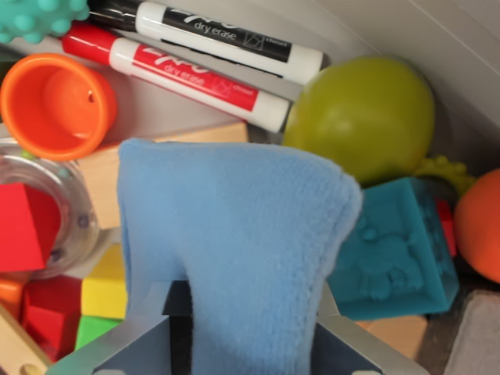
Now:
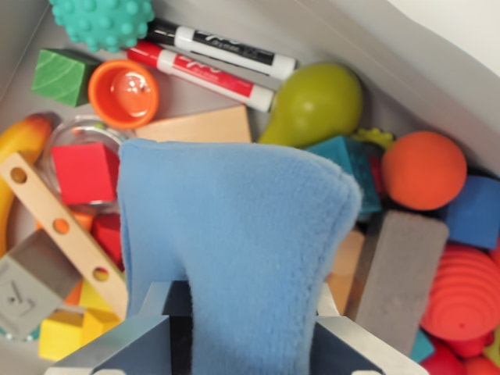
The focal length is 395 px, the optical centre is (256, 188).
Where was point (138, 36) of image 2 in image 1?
[73, 16]
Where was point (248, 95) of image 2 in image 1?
[250, 107]
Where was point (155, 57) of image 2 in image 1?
[106, 49]
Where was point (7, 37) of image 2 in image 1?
out of view
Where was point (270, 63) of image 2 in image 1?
[285, 59]
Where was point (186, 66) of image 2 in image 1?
[154, 63]
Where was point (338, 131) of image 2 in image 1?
[397, 167]
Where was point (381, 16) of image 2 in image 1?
out of view
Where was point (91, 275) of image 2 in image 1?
[18, 373]
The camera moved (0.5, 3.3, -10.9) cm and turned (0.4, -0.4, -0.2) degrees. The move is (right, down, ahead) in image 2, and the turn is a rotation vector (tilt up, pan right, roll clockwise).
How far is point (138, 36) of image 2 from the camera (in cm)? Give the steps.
Same point in image 1: (73, 16)
Lens distortion: small
Corrected for the turn = (73, 16) rotated by (-0.4, 0.4, 0.2) degrees = (77, 19)
Disparity in x = 77 - 138 = -61 px
Pixels from centre = 77 - 256 = -179 px
Depth = (focal length * move right - pixels from centre * move ahead) / disparity = (395 * 0.5 - (-179) * (-10.9)) / (-61) = (197.5 - 1951.1) / (-61) = -1753.6 / (-61) = 28.7 cm
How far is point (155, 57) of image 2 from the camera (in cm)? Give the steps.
Same point in image 1: (106, 49)
Lens distortion: small
Corrected for the turn = (106, 49) rotated by (-0.4, 0.4, 0.2) degrees = (110, 52)
Disparity in x = 110 - 155 = -45 px
Pixels from centre = 110 - 256 = -146 px
Depth = (focal length * move right - pixels from centre * move ahead) / disparity = (395 * 0.5 - (-146) * (-10.9)) / (-45) = (197.5 - 1591.4) / (-45) = -1393.9 / (-45) = 31.0 cm
